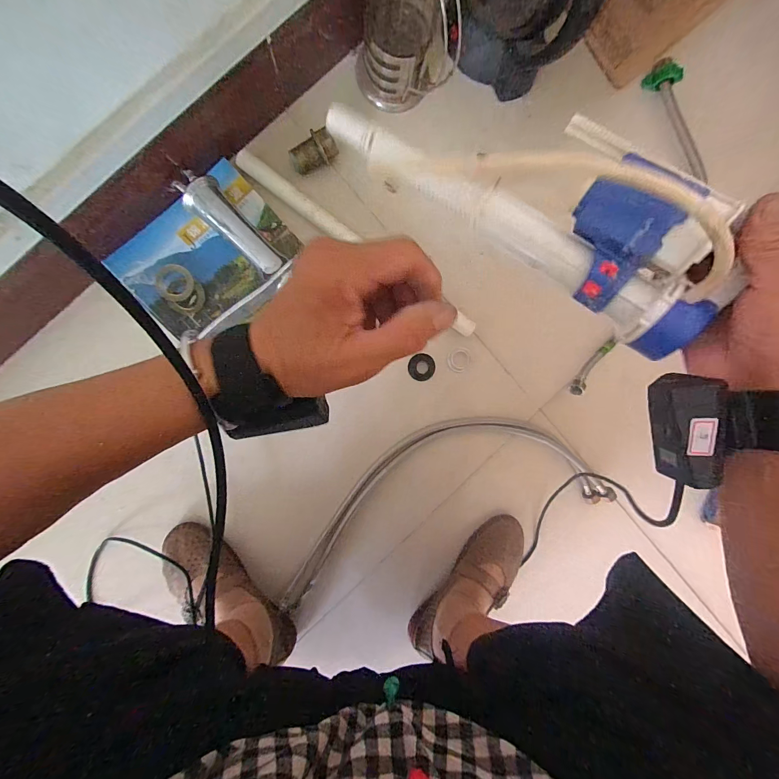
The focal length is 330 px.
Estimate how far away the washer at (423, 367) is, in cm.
51.7
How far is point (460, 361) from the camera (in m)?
0.52
